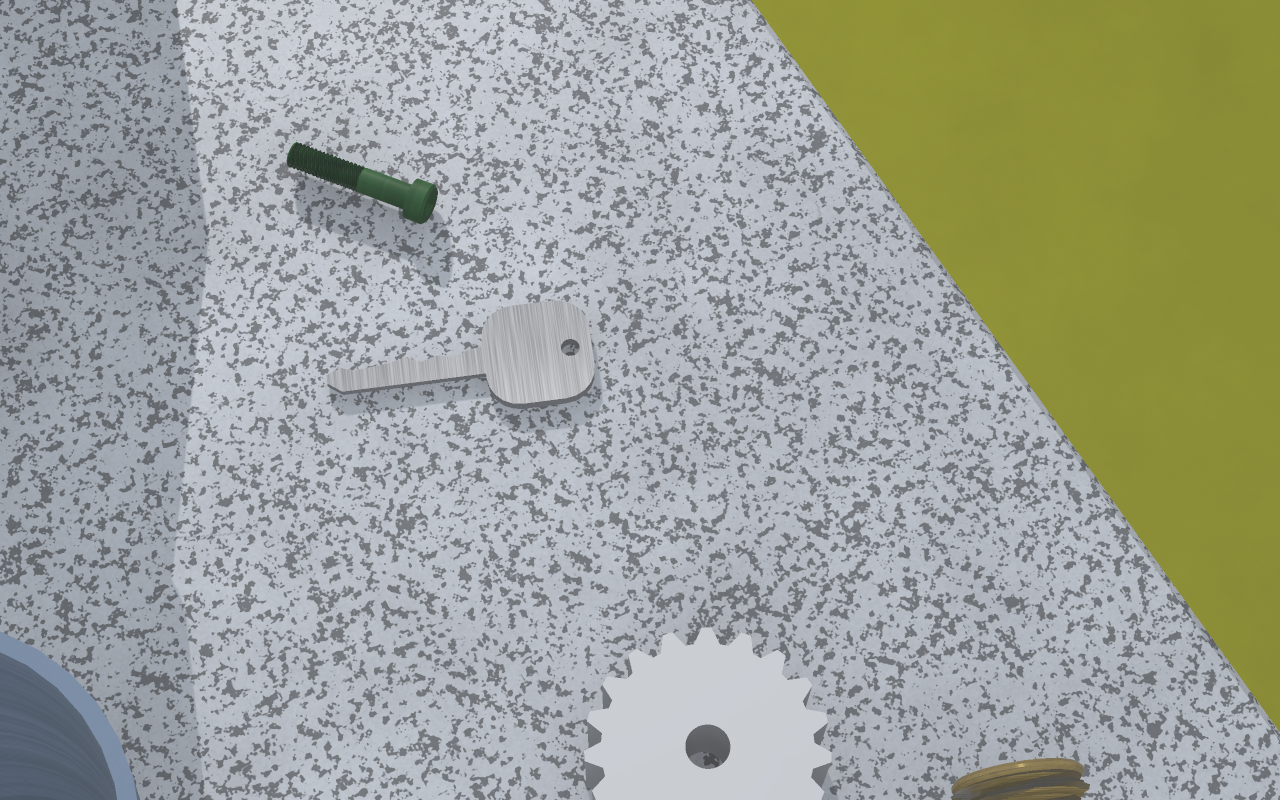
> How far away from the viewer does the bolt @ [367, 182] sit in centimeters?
Approximately 47.2 cm.
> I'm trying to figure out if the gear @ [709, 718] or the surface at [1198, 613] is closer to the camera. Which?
The gear @ [709, 718].
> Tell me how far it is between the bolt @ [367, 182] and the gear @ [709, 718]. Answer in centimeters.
Approximately 14.5 cm.
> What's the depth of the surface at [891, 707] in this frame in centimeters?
Approximately 43.4 cm.
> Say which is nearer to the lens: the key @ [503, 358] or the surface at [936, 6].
The key @ [503, 358].
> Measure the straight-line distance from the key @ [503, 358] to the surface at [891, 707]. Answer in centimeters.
Approximately 11.0 cm.
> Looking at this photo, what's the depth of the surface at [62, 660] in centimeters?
Approximately 43.6 cm.
